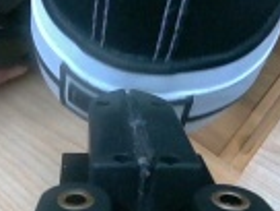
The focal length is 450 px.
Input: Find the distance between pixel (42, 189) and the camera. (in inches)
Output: The camera is 12.4 in from pixel (42, 189).
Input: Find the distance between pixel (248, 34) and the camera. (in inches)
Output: The camera is 5.5 in from pixel (248, 34).
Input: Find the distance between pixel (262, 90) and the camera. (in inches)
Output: The camera is 15.1 in from pixel (262, 90).
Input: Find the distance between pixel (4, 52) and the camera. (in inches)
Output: The camera is 11.5 in from pixel (4, 52).
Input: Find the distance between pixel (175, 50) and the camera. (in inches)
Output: The camera is 5.3 in from pixel (175, 50).
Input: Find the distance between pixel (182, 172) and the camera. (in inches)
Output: The camera is 3.2 in from pixel (182, 172).
